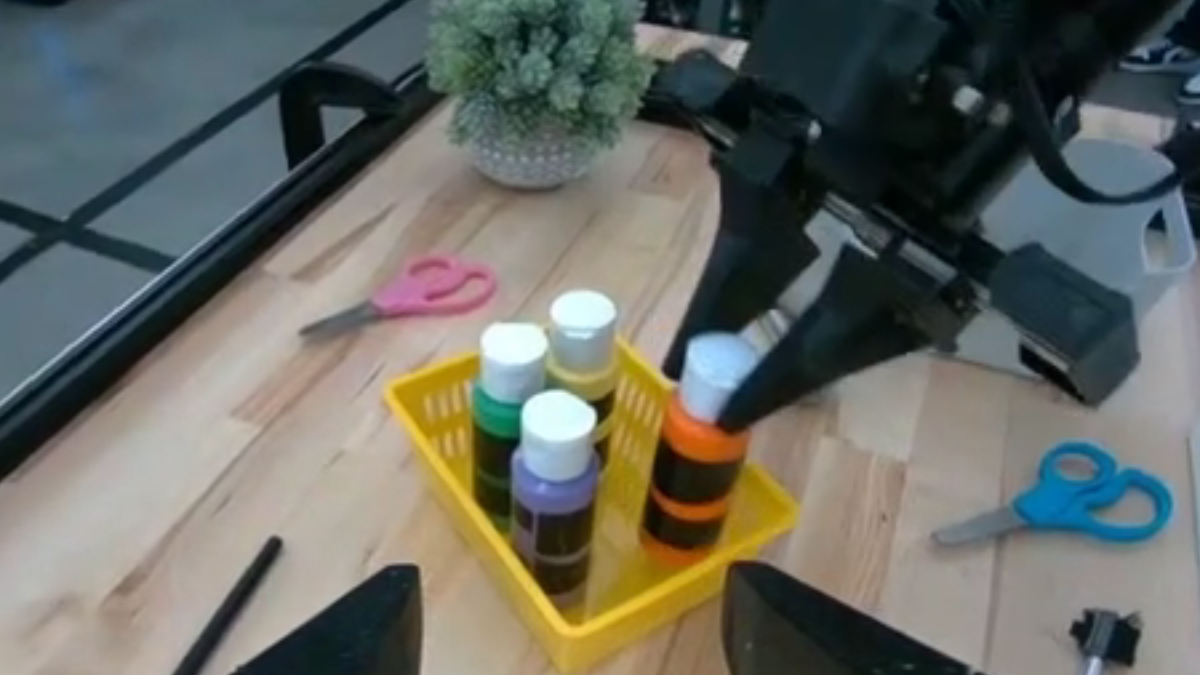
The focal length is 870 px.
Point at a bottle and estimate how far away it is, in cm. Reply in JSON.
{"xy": [700, 452], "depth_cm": 31.2}
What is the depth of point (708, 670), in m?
0.352
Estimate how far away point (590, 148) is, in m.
0.557
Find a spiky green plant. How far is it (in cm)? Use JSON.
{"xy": [534, 60], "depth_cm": 50.6}
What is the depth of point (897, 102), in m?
0.224
